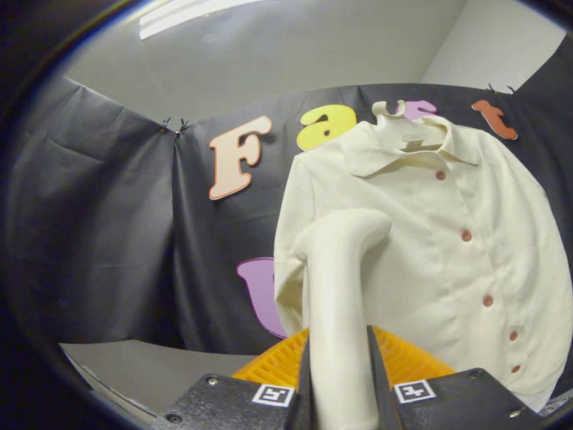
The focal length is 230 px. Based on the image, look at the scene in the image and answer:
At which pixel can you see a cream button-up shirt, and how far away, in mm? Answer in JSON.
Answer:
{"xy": [451, 249], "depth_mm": 209}

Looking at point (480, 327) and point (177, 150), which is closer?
point (480, 327)

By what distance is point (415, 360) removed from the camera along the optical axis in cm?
7.5

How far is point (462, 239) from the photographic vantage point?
0.688ft

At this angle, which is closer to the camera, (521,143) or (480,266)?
(480,266)

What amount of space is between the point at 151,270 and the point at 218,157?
49.7 cm

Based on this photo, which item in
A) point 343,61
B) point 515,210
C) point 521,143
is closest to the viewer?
point 515,210

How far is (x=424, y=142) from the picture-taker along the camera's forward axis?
29.5cm

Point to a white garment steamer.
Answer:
(340, 300)

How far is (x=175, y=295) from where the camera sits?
2.038 ft

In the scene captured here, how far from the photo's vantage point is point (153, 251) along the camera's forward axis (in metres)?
0.617

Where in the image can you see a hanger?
[390, 111]

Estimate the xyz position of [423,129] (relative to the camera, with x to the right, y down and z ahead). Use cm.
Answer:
(22.7, -17.9, 32.1)

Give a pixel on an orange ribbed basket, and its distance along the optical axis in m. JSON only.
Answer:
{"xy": [274, 365], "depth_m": 0.090}

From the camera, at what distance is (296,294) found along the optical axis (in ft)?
0.792

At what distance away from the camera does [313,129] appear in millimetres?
760

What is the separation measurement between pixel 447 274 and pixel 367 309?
103 millimetres

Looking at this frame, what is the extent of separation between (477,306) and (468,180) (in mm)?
202

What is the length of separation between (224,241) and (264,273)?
178mm

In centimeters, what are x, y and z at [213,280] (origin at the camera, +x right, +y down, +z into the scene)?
(-24.4, 22.9, 68.0)

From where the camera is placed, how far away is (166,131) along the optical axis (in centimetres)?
89.5
